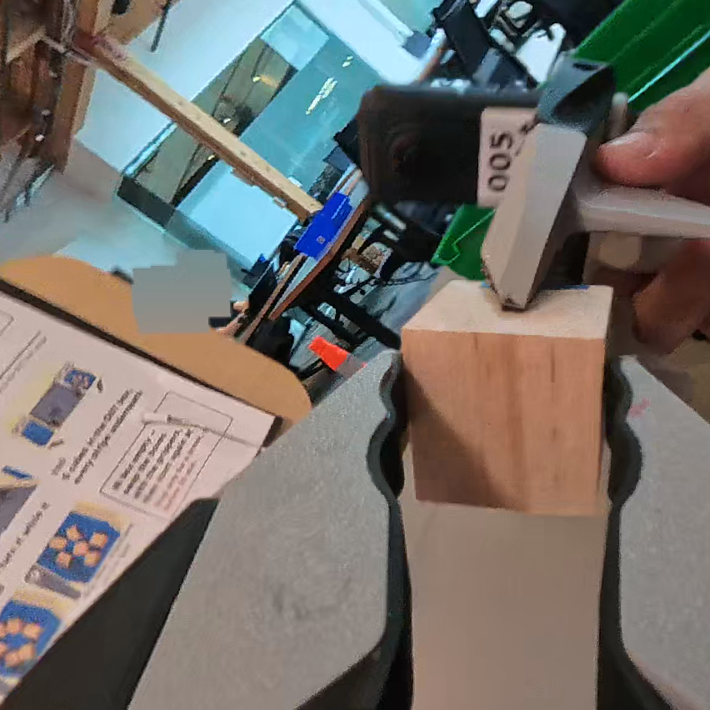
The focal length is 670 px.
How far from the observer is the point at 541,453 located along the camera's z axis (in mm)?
124

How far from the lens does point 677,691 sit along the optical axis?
0.193 feet

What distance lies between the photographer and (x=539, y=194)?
0.151 m

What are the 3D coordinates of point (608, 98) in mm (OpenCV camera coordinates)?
(76, -74, 191)

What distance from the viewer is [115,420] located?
1.614 ft

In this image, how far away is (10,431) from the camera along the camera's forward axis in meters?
0.479

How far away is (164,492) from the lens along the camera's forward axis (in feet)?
1.545

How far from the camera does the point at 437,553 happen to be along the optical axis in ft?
1.508

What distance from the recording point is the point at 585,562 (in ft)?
1.026

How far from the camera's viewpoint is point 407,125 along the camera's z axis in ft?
0.894
